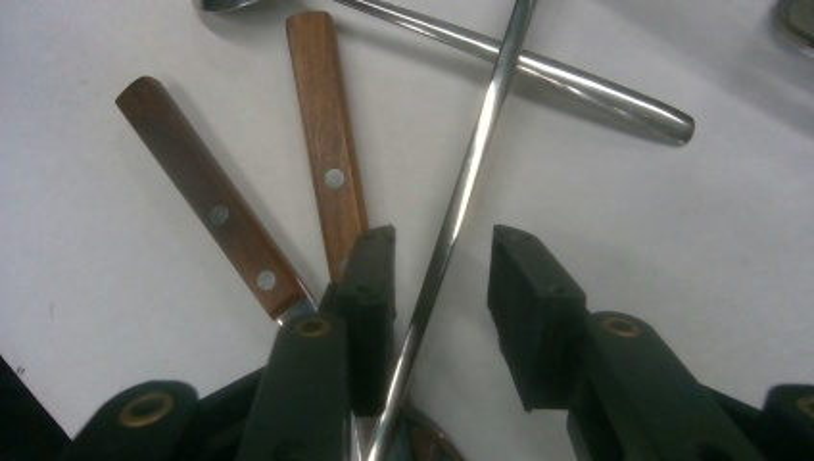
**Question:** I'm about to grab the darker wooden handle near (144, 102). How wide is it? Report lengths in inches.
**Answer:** 0.6 in

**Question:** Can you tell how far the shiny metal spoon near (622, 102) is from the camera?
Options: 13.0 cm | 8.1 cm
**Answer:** 13.0 cm

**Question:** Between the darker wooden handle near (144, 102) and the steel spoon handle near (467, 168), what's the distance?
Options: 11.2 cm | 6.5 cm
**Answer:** 11.2 cm

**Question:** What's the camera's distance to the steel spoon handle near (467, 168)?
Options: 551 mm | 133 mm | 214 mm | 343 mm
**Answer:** 133 mm

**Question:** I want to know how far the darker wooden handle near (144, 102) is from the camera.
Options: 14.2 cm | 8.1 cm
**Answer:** 14.2 cm

